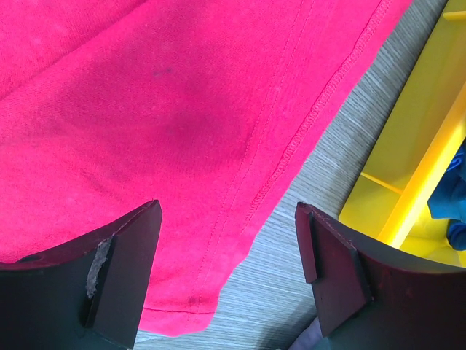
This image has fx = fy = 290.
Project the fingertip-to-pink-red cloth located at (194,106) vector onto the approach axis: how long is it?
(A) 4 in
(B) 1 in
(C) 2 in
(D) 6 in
C
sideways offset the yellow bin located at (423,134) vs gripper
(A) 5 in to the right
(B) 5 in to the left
A
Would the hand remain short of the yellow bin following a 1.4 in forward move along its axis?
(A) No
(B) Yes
B
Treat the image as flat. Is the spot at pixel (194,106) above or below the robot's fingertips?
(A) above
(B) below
A
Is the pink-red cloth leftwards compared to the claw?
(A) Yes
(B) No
A
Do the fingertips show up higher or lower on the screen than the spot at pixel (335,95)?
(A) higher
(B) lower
B
